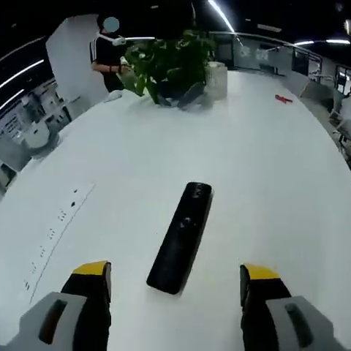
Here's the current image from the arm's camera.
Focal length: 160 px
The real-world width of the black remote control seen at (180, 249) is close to 43 mm.
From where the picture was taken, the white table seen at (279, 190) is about 217 mm away.
